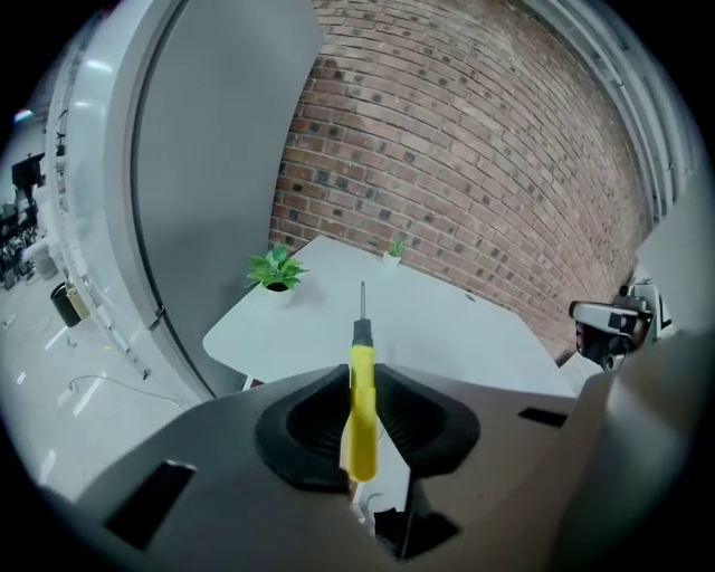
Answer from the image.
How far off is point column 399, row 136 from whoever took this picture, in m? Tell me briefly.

It's about 0.473 m away.

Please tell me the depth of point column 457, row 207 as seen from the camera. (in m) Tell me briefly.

0.579 m, roughly.

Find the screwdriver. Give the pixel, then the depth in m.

column 361, row 415, 0.092 m

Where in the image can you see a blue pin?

No blue pin in view, so I can't say.

